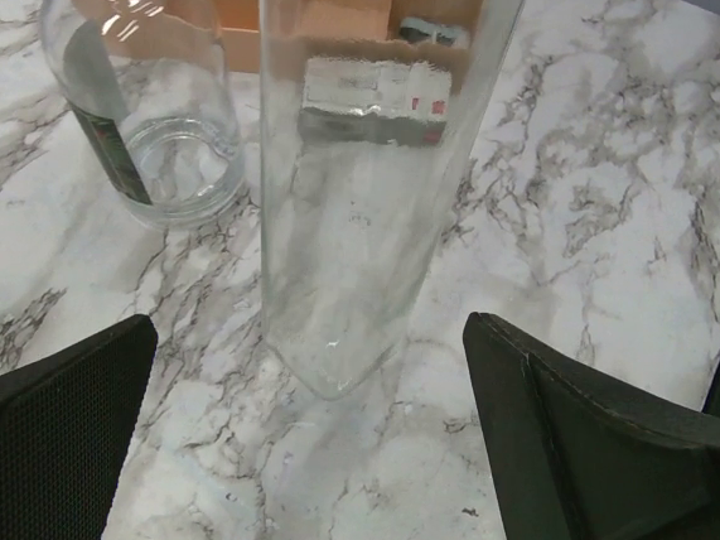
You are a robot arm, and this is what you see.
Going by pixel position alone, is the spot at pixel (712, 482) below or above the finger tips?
below
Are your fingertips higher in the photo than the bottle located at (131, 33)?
no
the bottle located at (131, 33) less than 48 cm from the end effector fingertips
yes
